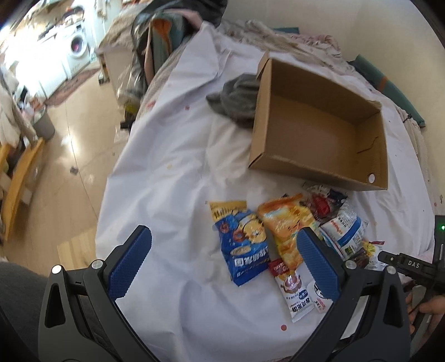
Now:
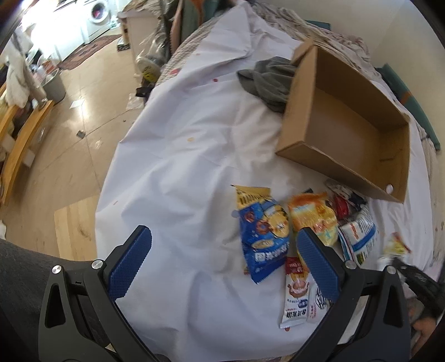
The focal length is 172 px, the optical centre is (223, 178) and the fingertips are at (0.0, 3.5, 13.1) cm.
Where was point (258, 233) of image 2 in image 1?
[235, 241]
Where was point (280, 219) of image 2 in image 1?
[255, 226]
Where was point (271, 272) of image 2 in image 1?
[255, 275]
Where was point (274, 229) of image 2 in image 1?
[250, 236]
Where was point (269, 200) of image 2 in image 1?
[243, 211]
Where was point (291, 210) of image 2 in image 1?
[263, 216]
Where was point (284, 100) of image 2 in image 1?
[251, 116]
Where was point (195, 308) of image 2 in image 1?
[188, 314]
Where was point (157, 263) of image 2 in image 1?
[151, 277]
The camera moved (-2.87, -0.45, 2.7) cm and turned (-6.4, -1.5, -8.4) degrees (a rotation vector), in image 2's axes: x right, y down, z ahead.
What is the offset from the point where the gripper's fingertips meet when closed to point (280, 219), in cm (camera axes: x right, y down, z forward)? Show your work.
Match in image 1: (255, 226)
Lens distortion: too large to triangulate
Depth by eye ≈ 19.5 cm
Right of the camera ≈ 6.9 cm
Down from the camera ≈ 4.9 cm
From the fingertips = (right, down, depth) - fingertips = (6.9, 4.9, 19.5) - (0.0, 3.5, 13.1) = (6.9, 1.4, 6.4) cm
If I closed now, would that point be between the fingertips? no
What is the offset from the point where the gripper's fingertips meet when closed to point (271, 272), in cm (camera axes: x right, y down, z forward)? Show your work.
Match in image 1: (255, 275)
Lens distortion: too large to triangulate
Depth by eye ≈ 17.8 cm
Right of the camera ≈ 5.8 cm
Down from the camera ≈ 11.2 cm
From the fingertips = (right, down, depth) - fingertips = (5.8, 11.2, 17.8) - (0.0, 3.5, 13.1) = (5.8, 7.7, 4.7) cm
If I closed now, would that point be between the fingertips? no
